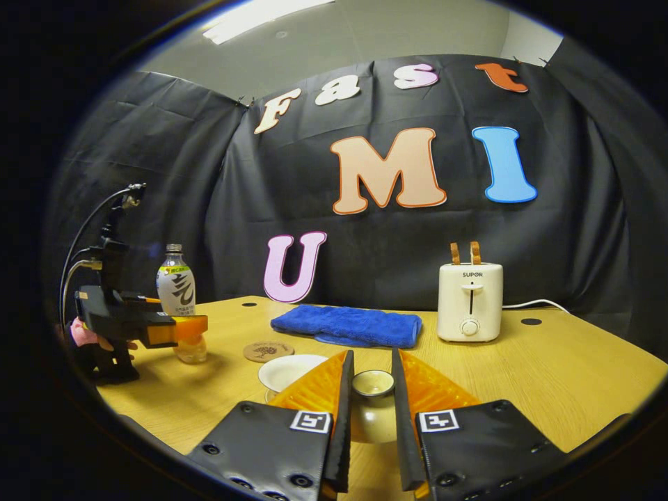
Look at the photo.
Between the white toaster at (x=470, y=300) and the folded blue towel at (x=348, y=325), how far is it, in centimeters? 25.6
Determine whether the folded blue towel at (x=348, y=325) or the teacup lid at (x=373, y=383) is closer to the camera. teacup lid
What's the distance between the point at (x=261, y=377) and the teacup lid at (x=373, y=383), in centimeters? 13.4
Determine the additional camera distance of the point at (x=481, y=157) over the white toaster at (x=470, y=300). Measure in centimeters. 18.2
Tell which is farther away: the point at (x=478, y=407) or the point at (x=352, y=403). point at (x=352, y=403)
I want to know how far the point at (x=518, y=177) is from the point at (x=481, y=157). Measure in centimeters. 13.9
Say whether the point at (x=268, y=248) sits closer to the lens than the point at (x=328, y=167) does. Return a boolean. False
